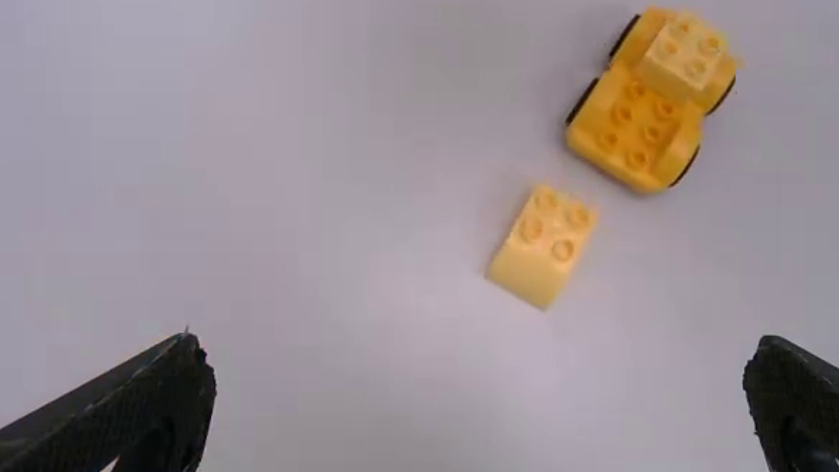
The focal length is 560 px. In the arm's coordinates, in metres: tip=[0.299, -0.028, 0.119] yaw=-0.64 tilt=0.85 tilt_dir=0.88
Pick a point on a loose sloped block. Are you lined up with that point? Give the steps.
Loose sloped block: at (542, 244)
Where the gripper would land if lowered straight down: (453, 385)
Error right in the image ≈ 0.038 m
Error up in the image ≈ 0.057 m
Image right, in the arm's axes = (cos(yaw), sin(yaw)) = (cos(-0.64), sin(-0.64)) = (0.802, -0.597)
Image up, in the arm's axes = (-sin(yaw), cos(yaw)) = (0.597, 0.802)
Move = error right × image right + error up × image up = 0.038 × (0.802, -0.597) + 0.057 × (0.597, 0.802) = (0.065, 0.023) m
Goal = tip + move = (0.299, -0.028) + (0.065, 0.023) = (0.364, -0.005) m
Length of the move = √(0.065² + 0.023²) = 0.069 m
Lined up (within 0.02 m)? 0.069 ≥ 0.02, so no
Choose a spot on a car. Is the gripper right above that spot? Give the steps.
Car: at (650, 101)
Where the gripper would land if lowered straight down: (453, 385)
Error right in the image ≈ 0.096 m
Error up in the image ≈ 0.130 m
Image right, in the arm's axes = (cos(yaw), sin(yaw)) = (cos(-0.64), sin(-0.64)) = (0.802, -0.597)
Image up, in the arm's axes = (-sin(yaw), cos(yaw)) = (0.597, 0.802)
Move = error right × image right + error up × image up = 0.096 × (0.802, -0.597) + 0.130 × (0.597, 0.802) = (0.155, 0.047) m
Goal = tip + move = (0.299, -0.028) + (0.155, 0.047) = (0.454, 0.019) m
Length of the move = √(0.155² + 0.047²) = 0.162 m
Lined up (within 0.02 m)? 0.162 ≥ 0.02, so no
